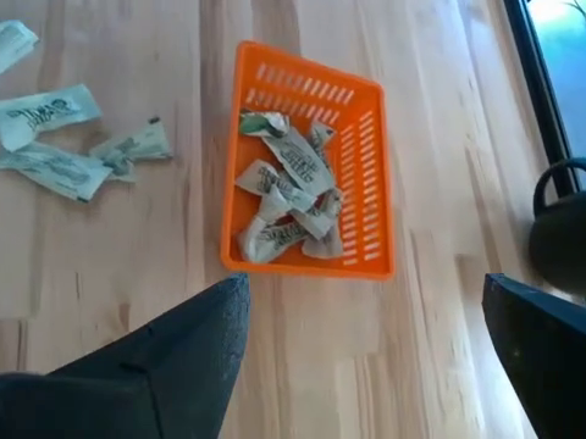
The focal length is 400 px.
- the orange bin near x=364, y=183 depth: 29.3 centimeters
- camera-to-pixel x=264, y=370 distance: 26.3 centimeters
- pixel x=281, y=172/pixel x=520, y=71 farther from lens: Pixel x=520, y=71
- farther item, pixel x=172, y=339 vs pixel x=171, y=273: Pixel x=171, y=273
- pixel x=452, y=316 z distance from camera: 33.1 centimeters
